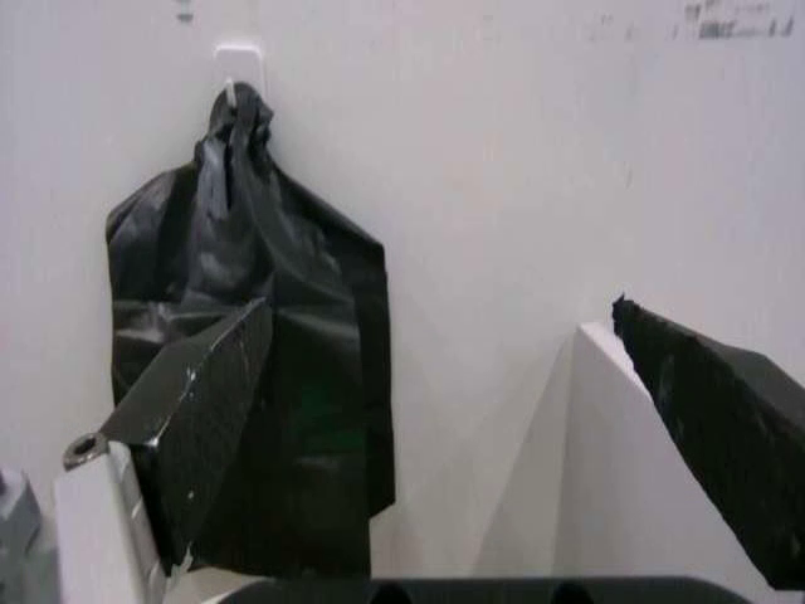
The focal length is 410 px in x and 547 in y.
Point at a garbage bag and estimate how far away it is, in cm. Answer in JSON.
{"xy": [222, 233], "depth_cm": 39.3}
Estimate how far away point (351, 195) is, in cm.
46.0
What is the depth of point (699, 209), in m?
0.49
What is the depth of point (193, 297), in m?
0.42
